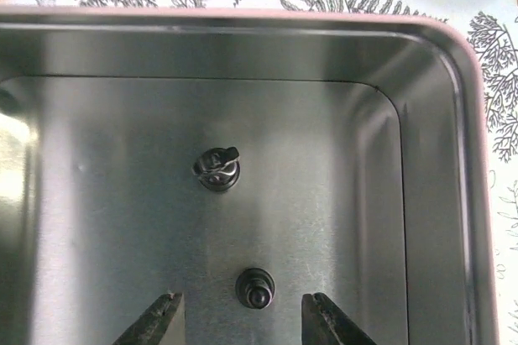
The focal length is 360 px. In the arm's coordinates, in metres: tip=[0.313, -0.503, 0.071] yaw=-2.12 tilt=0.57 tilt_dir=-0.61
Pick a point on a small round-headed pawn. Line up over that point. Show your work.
Small round-headed pawn: at (255, 288)
Spot straight below the gripper: (238, 284)
Error right in the image ≈ 0.007 m
Error up in the image ≈ -0.002 m
Image right, in the arm's axes = (cos(yaw), sin(yaw)) = (cos(-2.12), sin(-2.12)) = (-0.522, -0.853)
Image up, in the arm's axes = (-sin(yaw), cos(yaw)) = (0.853, -0.522)
Move = error right × image right + error up × image up = 0.007 × (-0.522, -0.853) + (-0.002) × (0.853, -0.522) = (-0.005, -0.005) m
Goal = tip + move = (0.313, -0.503) + (-0.005, -0.005) = (0.308, -0.508) m
Length of the move = √((-0.005)² + (-0.005)²) = 0.007 m
Lined up already (within 0.02 m)? 0.007 < 0.02, so yes
